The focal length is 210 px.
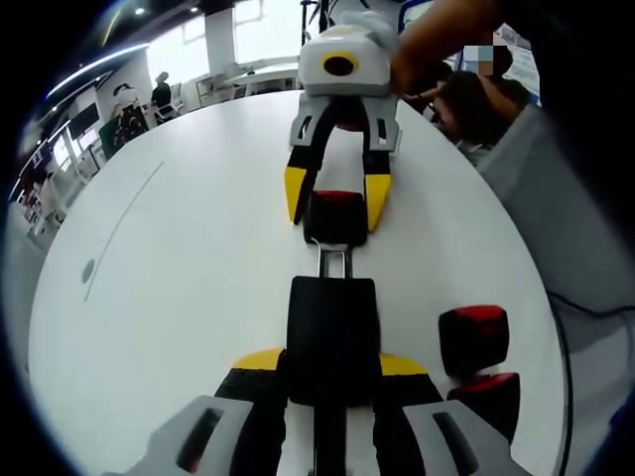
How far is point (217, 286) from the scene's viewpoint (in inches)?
5.89

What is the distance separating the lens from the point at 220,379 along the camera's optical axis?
11.0 centimetres

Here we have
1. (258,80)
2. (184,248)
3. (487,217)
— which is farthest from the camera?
(258,80)

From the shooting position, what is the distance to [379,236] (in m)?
0.179

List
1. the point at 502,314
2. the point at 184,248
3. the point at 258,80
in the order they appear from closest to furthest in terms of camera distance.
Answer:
1. the point at 502,314
2. the point at 184,248
3. the point at 258,80

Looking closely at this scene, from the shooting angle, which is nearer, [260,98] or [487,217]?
[487,217]

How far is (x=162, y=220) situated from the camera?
7.62 inches

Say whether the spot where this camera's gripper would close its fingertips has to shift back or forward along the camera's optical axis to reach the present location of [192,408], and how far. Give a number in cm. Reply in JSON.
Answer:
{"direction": "back", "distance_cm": 7.0}

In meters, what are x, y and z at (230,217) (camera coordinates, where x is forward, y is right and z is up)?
(0.192, -0.097, 0.035)

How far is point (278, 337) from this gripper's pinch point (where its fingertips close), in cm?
3.9

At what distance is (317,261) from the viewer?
16.4 cm

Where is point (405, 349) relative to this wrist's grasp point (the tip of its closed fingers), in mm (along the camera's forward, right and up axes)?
(9, 49, -7)

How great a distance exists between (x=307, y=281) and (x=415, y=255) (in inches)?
3.97

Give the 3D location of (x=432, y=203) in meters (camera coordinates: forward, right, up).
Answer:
(0.206, 0.115, 0.054)

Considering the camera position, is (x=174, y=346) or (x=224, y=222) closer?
(x=174, y=346)

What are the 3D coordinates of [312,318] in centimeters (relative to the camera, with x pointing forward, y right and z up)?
(10.5, -0.8, -3.4)

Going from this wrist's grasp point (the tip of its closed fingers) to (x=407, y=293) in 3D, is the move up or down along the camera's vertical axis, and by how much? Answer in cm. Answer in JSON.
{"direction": "up", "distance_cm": 2.9}

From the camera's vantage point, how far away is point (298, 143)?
0.169m

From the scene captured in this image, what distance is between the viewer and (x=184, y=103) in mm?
2579

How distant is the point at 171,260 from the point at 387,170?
21.4 cm

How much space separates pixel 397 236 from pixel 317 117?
0.431 ft

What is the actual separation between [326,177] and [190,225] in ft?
0.529

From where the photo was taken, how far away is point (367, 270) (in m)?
0.160

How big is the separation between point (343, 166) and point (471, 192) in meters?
0.176

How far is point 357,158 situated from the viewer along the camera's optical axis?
0.254 meters

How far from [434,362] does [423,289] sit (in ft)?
0.189

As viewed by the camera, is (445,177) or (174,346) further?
(445,177)
